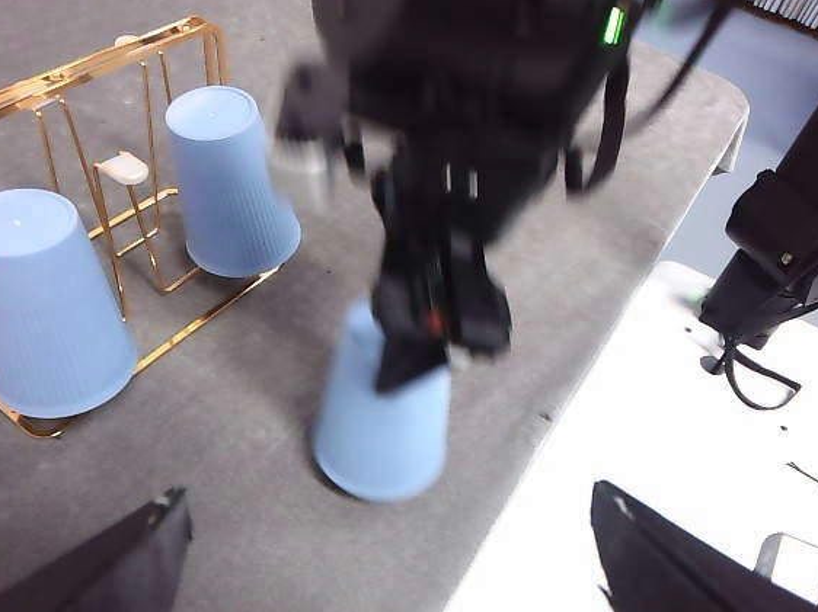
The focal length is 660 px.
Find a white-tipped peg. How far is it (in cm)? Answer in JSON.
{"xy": [125, 166], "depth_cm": 37.3}
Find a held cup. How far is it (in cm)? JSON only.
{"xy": [379, 417], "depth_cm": 35.2}
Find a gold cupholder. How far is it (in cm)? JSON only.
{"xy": [61, 83], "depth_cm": 36.3}
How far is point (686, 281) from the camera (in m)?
0.598
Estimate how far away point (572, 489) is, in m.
0.448
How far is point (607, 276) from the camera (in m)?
0.589
